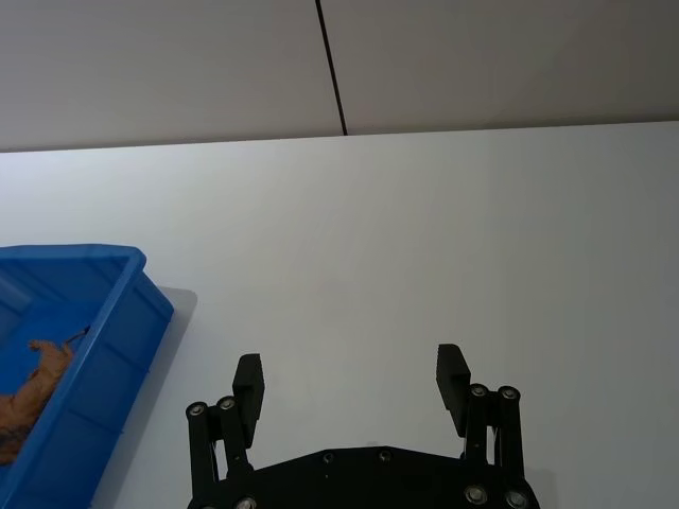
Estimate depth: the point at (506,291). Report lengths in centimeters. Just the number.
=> 32.0
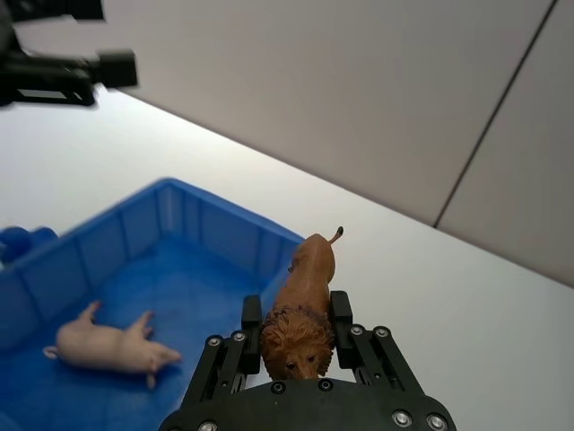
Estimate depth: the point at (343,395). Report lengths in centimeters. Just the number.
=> 10.7
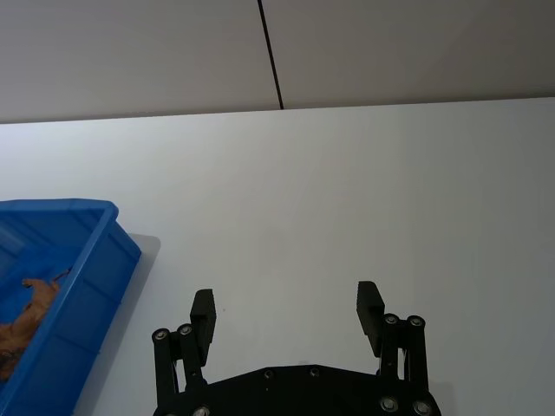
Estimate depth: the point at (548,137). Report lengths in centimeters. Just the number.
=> 35.8
